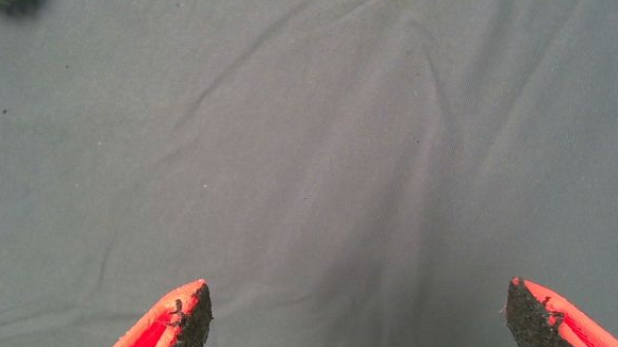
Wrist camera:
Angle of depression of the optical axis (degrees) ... 85
